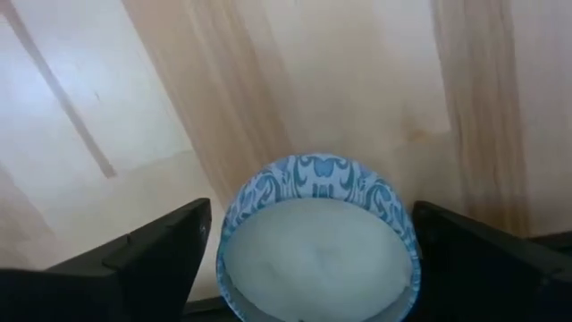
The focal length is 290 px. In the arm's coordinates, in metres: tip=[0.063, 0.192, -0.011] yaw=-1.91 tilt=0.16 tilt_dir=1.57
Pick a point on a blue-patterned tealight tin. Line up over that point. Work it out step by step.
Blue-patterned tealight tin: pixel (318, 241)
Going straight down, the gripper lands at: (313, 211)
Gap right in the image: about 0.003 m
Gap up in the image: about -0.002 m
Image right, in the arm's axes = (cos(yaw), sin(yaw)) = (cos(-1.91), sin(-1.91)) = (-0.333, -0.943)
Image up, in the arm's axes = (-sin(yaw), cos(yaw)) = (0.943, -0.333)
Move = gap right * image right + gap up * image up = 0.003 * (-0.333, -0.943) + (-0.002) * (0.943, -0.333) = (-0.003, -0.002) m
Target = tip + move = (0.063, 0.192) + (-0.003, -0.002) = (0.060, 0.190) m
Length of the move = sqrt((-0.003)^2 + (-0.002)^2) = 0.004 m
Already lined up (within 0.02 m)? 0.004 < 0.02, so yes
